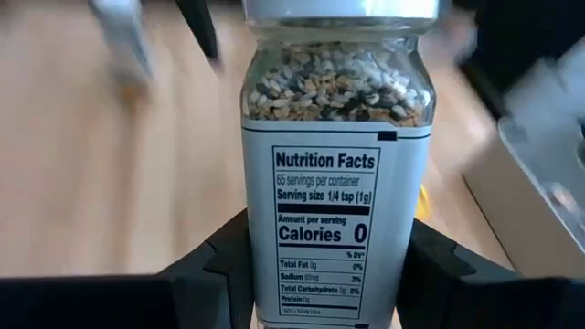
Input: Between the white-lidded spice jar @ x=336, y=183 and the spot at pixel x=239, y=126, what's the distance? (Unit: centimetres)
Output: roughly 32.1 cm
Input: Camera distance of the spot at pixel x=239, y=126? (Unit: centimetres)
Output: roughly 37.5 cm
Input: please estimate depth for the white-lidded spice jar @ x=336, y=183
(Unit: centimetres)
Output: roughly 6.8 cm
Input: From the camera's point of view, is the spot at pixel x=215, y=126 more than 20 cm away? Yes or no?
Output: yes
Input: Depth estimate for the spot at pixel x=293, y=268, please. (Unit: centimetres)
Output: roughly 7.7 cm
